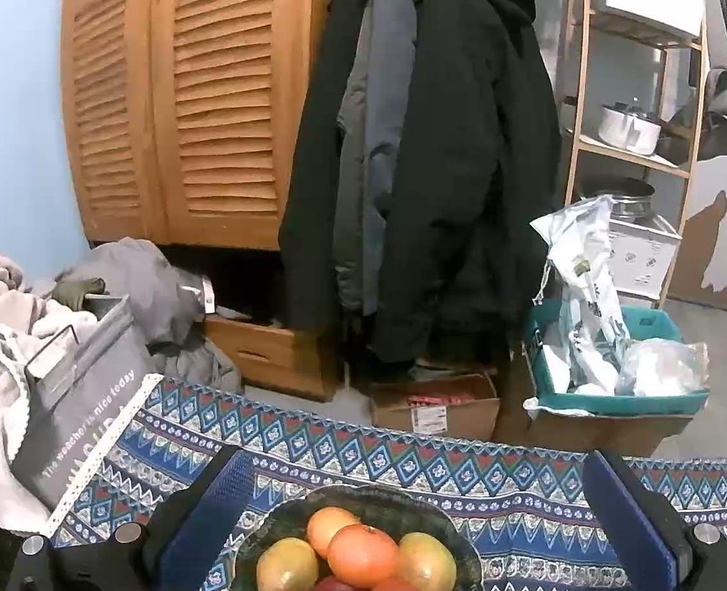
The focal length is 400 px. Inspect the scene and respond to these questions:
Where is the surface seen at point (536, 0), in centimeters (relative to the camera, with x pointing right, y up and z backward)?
(42.2, 81.5, -77.9)

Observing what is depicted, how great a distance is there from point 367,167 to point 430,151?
10.2cm

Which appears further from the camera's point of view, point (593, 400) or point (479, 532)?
point (593, 400)

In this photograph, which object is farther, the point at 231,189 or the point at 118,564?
the point at 231,189

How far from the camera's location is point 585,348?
0.622 metres

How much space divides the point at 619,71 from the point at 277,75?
880mm

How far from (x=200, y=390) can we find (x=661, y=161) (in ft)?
3.265

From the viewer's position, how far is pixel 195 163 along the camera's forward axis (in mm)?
774

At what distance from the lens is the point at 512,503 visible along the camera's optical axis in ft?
1.219

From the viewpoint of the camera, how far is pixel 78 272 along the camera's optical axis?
73.3 cm

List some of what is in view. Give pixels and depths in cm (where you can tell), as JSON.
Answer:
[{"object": "grey laundry basket", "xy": [75, 401]}, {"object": "large orange", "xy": [362, 556], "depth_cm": 27.9}, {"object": "dark bowl", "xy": [471, 550], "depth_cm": 30.8}]

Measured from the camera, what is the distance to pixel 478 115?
0.555 m

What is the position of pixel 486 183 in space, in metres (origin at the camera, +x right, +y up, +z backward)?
(0.189, 0.180, -0.594)

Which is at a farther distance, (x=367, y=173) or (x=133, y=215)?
(x=133, y=215)

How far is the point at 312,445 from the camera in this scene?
0.479m

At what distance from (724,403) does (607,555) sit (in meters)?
1.133

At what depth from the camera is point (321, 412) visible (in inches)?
39.31

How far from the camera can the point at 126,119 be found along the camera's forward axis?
0.756 meters
